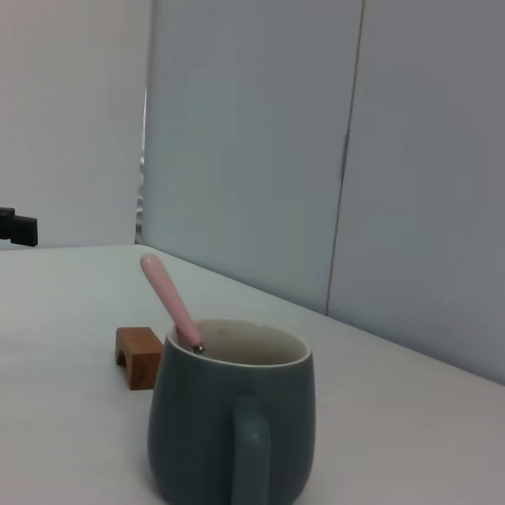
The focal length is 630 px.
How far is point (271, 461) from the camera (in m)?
0.321
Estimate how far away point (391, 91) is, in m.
0.648
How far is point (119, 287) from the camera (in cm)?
78.2
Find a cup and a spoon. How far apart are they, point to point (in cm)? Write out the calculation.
Cup: at (231, 421), depth ≈ 31.4 cm
Spoon: at (168, 300), depth ≈ 36.2 cm
Offset in the image plane ≈ 6.4 cm
Depth offset = 36.2 - 31.4 = 4.8 cm
Distance = sqrt(offset in the image plane^2 + depth offset^2) = sqrt(6.4^2 + 4.8^2) = 8.0 cm
